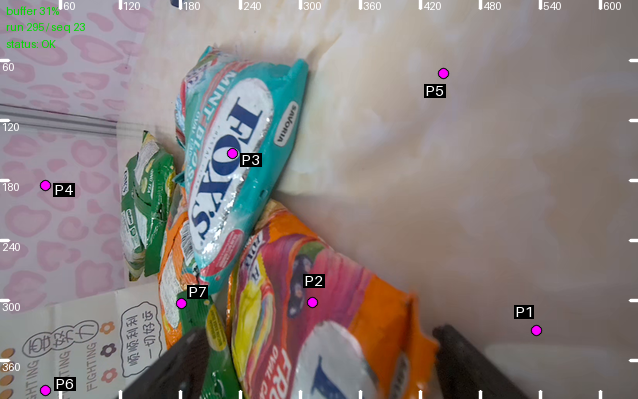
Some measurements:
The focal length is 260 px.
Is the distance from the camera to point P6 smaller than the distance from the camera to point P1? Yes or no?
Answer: No
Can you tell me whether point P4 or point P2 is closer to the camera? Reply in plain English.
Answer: point P2
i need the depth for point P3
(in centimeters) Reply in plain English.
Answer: 14.1 centimeters.
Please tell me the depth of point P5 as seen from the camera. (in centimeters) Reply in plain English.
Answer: It's 9.4 centimeters away.
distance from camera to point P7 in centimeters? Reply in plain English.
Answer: Estimated at 18.8 centimeters.
